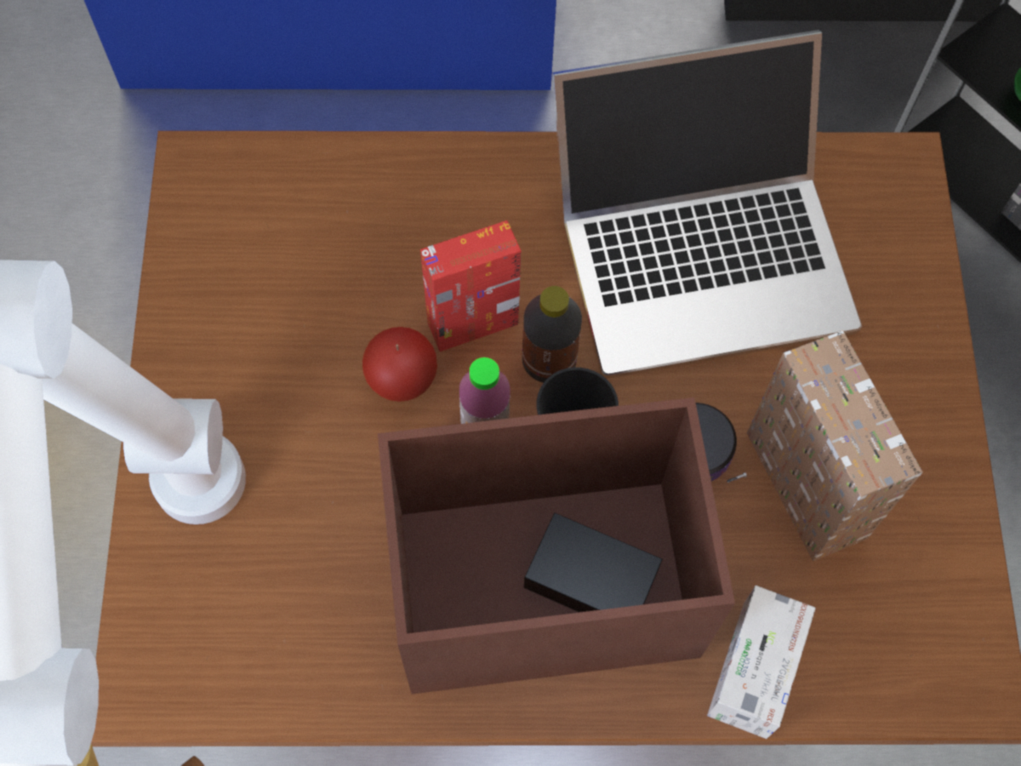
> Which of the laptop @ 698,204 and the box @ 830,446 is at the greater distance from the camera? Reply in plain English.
the laptop
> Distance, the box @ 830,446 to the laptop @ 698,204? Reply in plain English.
Approximately 0.43 m.
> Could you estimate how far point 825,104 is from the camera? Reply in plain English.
About 2.80 m from the camera.
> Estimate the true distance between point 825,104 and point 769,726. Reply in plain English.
I'd say 1.77 m.
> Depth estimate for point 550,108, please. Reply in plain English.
Roughly 2.79 m.
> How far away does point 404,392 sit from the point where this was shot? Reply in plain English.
Depth: 1.48 m.
